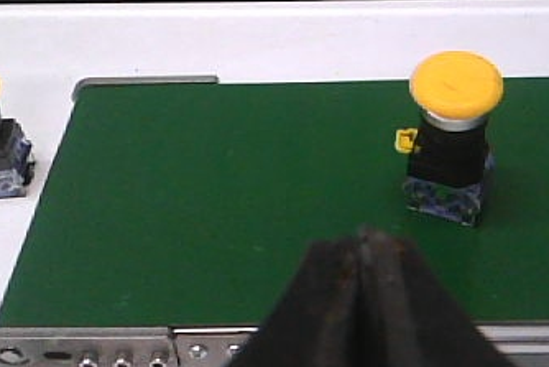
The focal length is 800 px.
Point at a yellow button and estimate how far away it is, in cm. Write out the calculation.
Position in the image: (456, 84)
Endpoints: (411, 85), (502, 85)
Size in the image = 502 - 411 = 91 px
True size: about 3.7 cm
Depth = focal length * true size / size in the image = 800 * 3.7 / 91 = 32.5 cm
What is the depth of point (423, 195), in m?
0.37
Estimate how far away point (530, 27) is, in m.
0.58
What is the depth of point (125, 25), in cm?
58.8
